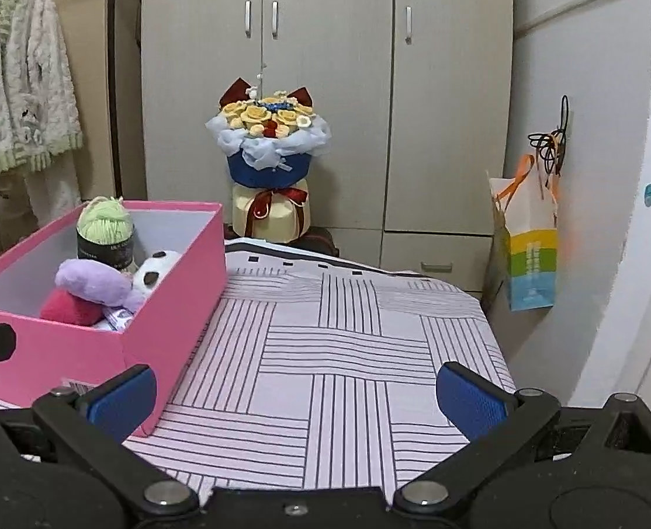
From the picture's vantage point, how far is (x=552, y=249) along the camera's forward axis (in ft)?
2.56

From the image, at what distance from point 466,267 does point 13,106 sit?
1.43 metres

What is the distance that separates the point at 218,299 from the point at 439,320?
0.28 m

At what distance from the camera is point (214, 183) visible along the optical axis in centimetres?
120.2

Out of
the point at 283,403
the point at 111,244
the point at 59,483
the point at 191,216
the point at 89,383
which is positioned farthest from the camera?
the point at 191,216

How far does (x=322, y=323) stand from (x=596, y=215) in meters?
0.55

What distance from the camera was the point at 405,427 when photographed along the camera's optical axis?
35.7 centimetres

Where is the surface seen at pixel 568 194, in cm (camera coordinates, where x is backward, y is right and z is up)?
(-79.9, 50.8, 14.5)

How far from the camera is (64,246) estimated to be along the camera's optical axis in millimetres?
477

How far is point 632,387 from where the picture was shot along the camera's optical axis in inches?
25.91

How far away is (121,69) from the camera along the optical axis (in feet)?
3.83

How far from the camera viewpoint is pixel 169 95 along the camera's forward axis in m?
1.10

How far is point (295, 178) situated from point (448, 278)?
0.61 m

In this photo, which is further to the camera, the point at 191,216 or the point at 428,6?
the point at 428,6

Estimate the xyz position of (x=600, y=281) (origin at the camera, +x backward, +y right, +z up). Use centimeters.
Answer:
(-65.1, 48.2, -2.8)

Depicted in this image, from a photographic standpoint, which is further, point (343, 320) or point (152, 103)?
point (152, 103)

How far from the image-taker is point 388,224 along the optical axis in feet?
4.11

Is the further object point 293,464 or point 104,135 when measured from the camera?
point 104,135

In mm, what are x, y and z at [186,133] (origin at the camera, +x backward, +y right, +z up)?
(-1142, -386, 371)

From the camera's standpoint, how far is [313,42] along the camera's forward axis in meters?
1.05

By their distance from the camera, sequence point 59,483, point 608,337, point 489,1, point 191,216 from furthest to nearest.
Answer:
1. point 489,1
2. point 608,337
3. point 191,216
4. point 59,483

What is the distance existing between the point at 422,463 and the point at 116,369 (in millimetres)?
245

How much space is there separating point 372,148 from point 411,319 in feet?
2.44
